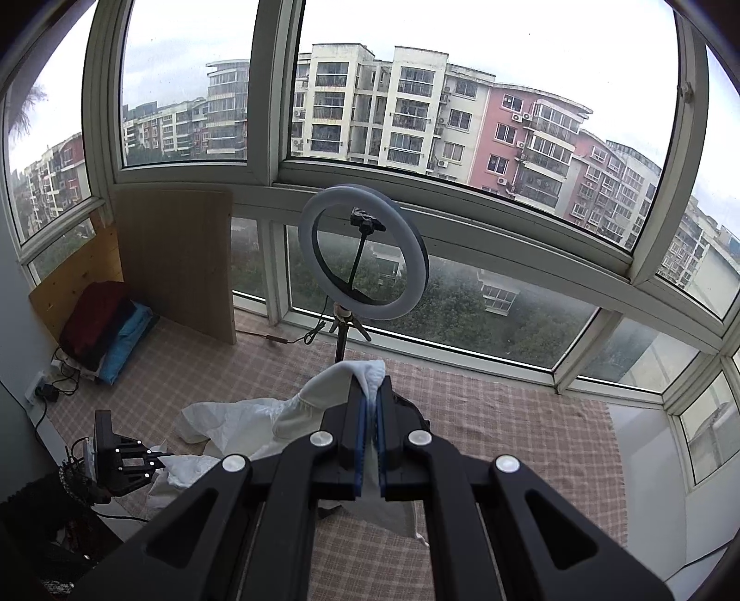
Work out how far the spot at pixel (417, 85) is from the camera's viewpoint. Report lengths in inches. Roughly is fine.

16 inches

What is the Euclidean distance between the spot at pixel (397, 267) and the spot at pixel (370, 194)? Report lengths in inches. Roughly is fine.

10 inches

Where along the depth axis is the spot at pixel (397, 267), counting from the camera? Report lengths in inches. Roughly is fine.

25 inches

What's the range from the camera to the spot at pixel (298, 268)? Report lengths in inches. Roughly is fine.

29 inches

Looking at this photo, is the spot at pixel (370, 194) or the spot at pixel (147, 214) farther from where the picture was taken?

The spot at pixel (147, 214)

Has the spot at pixel (262, 86) got more than 7 inches of space between it and the camera?

Yes

